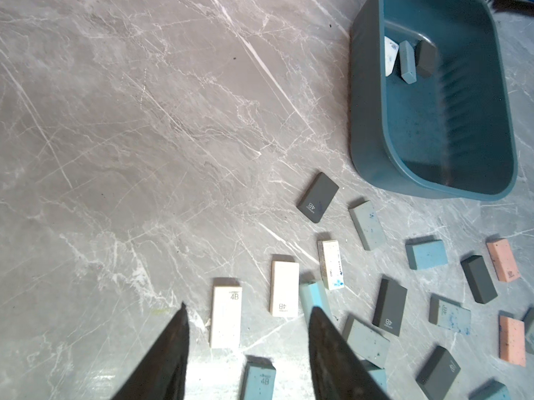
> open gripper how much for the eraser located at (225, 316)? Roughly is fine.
24 millimetres
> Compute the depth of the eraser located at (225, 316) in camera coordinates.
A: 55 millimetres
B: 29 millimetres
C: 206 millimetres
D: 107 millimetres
C
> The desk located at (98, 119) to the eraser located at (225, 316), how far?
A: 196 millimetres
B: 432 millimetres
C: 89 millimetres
A
